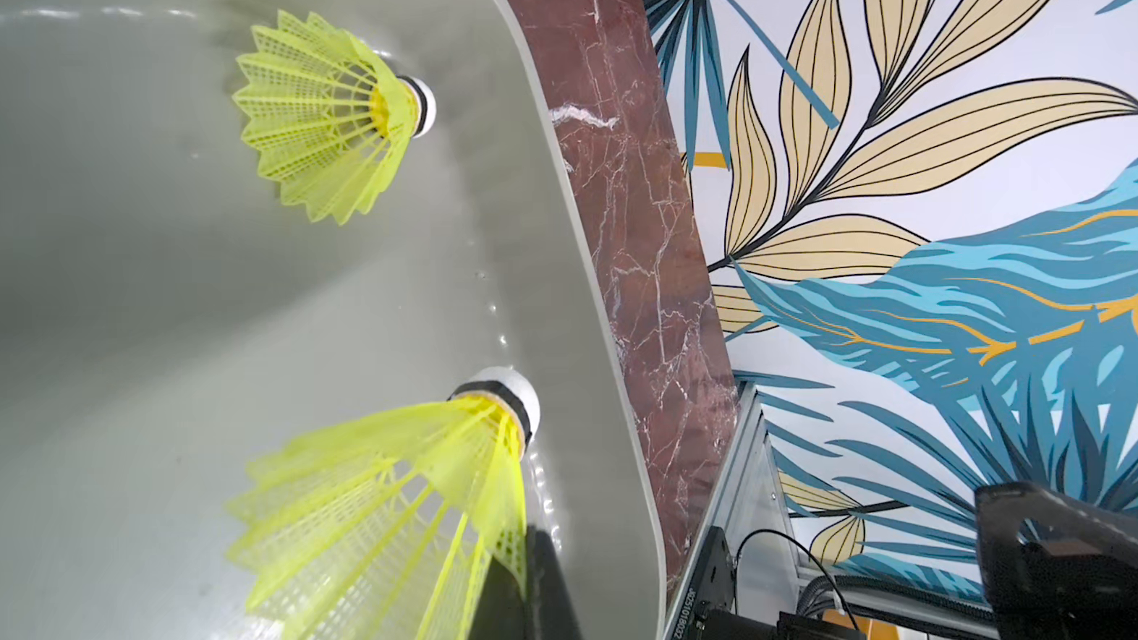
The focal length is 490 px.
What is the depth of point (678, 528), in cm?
43.0
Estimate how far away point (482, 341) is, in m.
0.26
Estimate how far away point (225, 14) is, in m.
0.17
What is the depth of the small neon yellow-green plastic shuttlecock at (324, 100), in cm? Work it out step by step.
Physical size ≈ 5.9 cm
Opposite edges: (270, 178), (364, 44)
Apparent size = √((364 − 270)² + (178 − 44)²) = 164 px
Depth = focal length × physical size / apparent size = 490 × 5.9 / 164 = 17.6 cm
